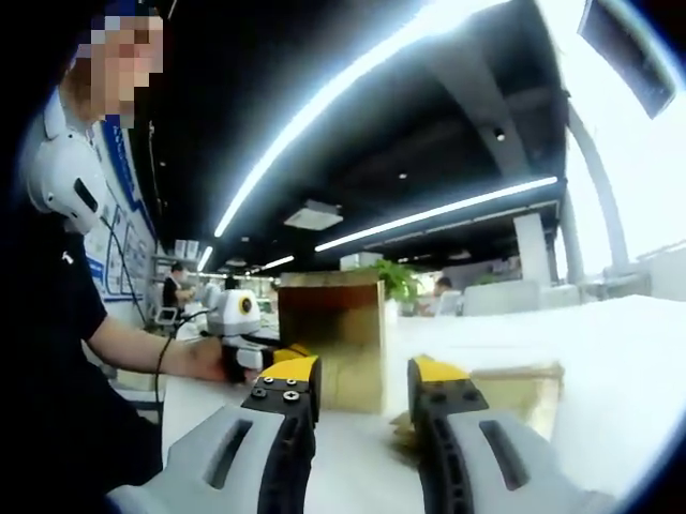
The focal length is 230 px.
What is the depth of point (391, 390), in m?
0.287
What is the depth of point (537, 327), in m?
0.519
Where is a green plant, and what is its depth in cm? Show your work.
Location: (401, 284)
Edge pixels: (388, 260), (407, 301)
Apparent size = √((407 - 388)² + (301 - 260)²) = 45 px
Actual size ≈ 20.6 cm
Depth = focal length × actual size / apparent size = 230 × 20.6 / 45 = 105.3 cm
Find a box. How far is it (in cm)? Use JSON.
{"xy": [332, 310], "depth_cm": 24.4}
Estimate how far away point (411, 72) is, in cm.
166.3
